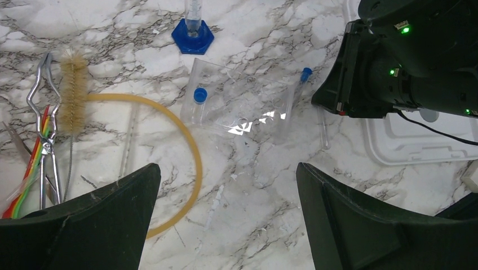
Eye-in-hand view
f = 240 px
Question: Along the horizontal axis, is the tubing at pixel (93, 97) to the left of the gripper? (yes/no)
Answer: yes

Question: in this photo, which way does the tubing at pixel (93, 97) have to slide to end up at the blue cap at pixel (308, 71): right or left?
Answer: right

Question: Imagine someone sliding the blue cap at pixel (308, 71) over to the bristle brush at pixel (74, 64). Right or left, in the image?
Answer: left

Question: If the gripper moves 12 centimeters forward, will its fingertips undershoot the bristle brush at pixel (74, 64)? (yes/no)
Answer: yes

